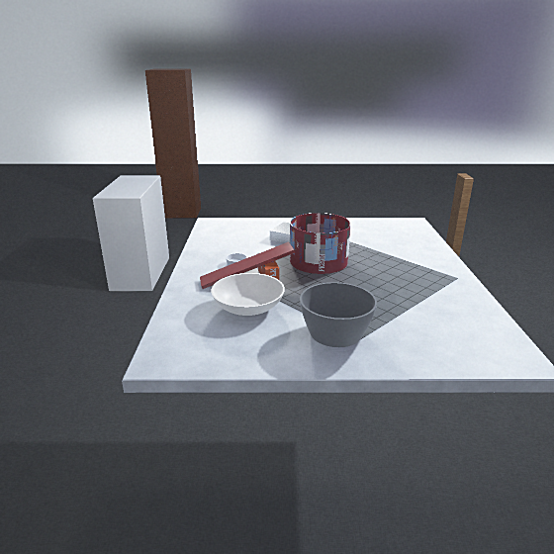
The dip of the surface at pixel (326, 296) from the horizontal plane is 75 degrees.
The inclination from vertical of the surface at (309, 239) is 0 degrees.
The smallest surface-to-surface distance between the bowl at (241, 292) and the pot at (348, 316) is 0.058 m.
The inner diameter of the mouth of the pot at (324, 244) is 0.147 m.
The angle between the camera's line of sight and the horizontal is 26 degrees.
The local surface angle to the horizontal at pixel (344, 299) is 74 degrees.
